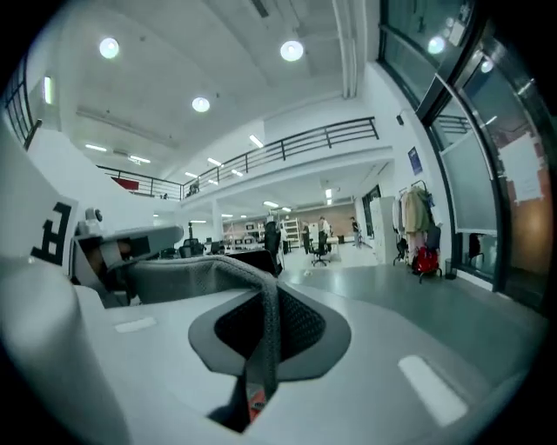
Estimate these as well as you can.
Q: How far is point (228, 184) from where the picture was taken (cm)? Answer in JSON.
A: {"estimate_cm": 376.2}
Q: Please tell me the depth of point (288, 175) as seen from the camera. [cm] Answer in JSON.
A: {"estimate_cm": 313.0}
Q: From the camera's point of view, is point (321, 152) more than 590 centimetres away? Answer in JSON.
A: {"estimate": false}
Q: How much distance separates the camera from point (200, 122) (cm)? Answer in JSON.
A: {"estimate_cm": 393.3}
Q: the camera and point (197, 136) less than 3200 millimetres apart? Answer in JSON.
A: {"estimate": false}
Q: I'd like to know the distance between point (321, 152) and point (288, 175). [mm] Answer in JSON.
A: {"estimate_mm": 941}
